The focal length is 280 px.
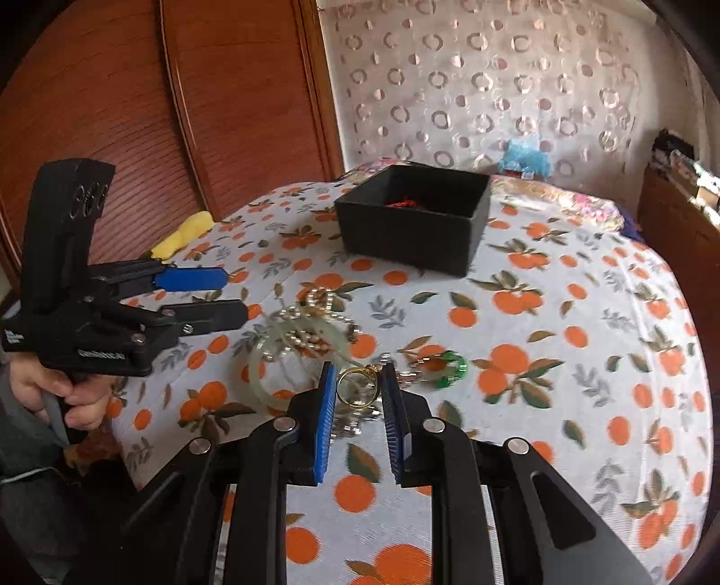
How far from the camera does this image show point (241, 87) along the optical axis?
751 millimetres

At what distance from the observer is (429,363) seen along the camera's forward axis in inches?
6.70

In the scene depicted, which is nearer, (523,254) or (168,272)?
(168,272)

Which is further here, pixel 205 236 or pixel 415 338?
pixel 205 236

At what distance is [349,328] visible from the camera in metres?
0.203

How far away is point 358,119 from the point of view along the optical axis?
1.925 m

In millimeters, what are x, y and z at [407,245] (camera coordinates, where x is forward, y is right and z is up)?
(235, 42, 51)

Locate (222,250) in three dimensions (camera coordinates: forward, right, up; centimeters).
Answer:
(34.2, -18.6, 7.2)

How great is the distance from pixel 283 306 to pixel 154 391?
141mm

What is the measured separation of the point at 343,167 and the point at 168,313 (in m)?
2.484

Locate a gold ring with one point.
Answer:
(356,387)

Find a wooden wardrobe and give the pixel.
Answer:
(135, 113)

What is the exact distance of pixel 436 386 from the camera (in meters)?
0.158

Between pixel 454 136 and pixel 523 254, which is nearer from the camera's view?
pixel 523 254

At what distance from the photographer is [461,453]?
0.209 ft

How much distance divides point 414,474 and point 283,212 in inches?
15.82

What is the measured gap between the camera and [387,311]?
211 millimetres

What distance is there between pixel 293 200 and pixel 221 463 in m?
0.436

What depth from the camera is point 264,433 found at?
0.236ft
